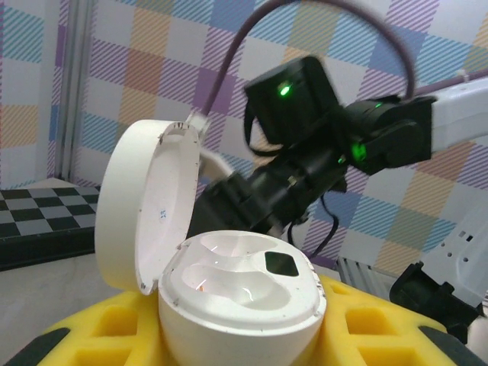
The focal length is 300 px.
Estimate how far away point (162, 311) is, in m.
0.063
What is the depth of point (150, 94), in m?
0.712
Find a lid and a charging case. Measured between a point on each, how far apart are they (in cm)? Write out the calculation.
Lid: at (148, 174), depth ≈ 6.1 cm
Charging case: at (242, 301), depth ≈ 6.0 cm
Difference in the image plane ≈ 3.2 cm
Depth difference = 6.1 - 6.0 = 0.1 cm
Straight-line distance = √(difference in the image plane² + depth difference²) = √(3.2² + 0.1²) = 3.2 cm
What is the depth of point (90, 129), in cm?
75.8
